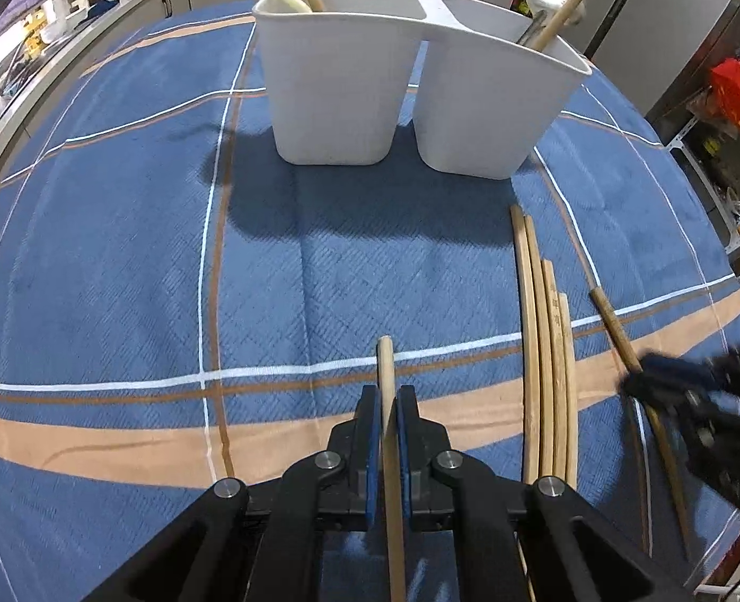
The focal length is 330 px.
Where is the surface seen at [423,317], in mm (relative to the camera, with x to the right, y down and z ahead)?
(24, 8, 145)

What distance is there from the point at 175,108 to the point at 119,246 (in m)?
0.126

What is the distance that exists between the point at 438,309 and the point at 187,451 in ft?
0.421

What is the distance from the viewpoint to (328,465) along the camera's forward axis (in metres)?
0.078

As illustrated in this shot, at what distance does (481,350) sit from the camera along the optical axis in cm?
14.2

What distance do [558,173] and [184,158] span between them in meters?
0.257

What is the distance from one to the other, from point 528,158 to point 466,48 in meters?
0.126

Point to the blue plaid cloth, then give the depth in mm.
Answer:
(126,254), 138 mm

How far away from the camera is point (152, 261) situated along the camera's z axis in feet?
0.456

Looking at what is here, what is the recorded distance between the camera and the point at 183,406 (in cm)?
11.7

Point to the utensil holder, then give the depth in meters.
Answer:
(484, 99), 0.125 meters

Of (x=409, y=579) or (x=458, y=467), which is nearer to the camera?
(x=458, y=467)

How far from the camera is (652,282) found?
0.175 meters

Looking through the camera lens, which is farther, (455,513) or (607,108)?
(607,108)

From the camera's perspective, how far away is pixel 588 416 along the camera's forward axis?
0.134 metres

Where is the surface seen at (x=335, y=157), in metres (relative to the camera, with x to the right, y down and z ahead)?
(-0.019, -0.078, 0.164)

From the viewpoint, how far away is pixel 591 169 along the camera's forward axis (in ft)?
0.692

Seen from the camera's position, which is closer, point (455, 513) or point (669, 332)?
point (455, 513)

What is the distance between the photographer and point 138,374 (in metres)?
0.118
